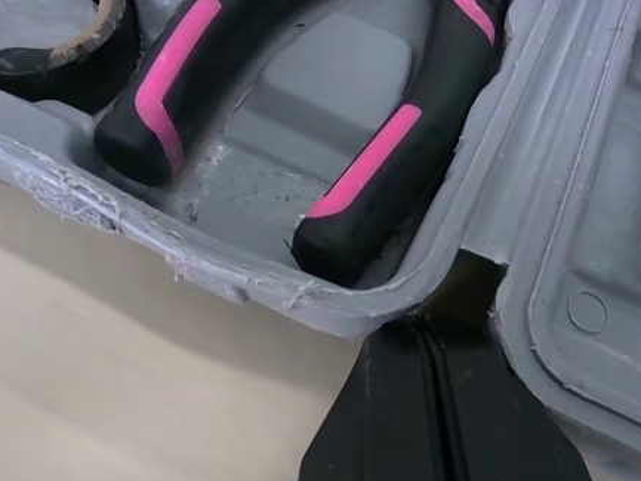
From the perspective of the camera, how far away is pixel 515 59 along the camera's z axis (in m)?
0.097

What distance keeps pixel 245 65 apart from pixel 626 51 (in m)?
0.070

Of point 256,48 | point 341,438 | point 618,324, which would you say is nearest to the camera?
point 341,438

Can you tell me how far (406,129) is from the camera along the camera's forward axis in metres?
0.093

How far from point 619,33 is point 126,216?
0.300 feet

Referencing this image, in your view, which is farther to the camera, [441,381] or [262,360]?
[262,360]

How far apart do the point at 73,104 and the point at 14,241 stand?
0.98 inches

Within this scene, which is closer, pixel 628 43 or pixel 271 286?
pixel 271 286

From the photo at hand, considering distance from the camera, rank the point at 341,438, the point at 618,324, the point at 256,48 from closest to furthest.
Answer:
the point at 341,438 → the point at 618,324 → the point at 256,48

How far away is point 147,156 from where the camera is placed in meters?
0.094

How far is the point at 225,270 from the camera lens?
0.083m

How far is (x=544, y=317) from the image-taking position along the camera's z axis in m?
0.078

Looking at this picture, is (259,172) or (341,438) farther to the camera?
(259,172)

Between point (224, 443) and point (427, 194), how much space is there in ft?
0.169

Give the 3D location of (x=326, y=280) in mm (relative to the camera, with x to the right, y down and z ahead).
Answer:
(1, 6, 90)

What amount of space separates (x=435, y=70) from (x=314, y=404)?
2.32 inches

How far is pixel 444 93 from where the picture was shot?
0.318 ft

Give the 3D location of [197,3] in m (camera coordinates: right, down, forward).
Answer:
(-0.020, -0.038, 0.098)

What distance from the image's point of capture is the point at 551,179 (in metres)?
0.088

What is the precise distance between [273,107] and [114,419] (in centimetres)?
5.9

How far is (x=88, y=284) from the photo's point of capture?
96mm

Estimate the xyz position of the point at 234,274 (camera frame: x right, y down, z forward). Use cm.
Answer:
(-1.2, 0.5, 8.3)

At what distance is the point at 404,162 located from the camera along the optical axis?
0.092m
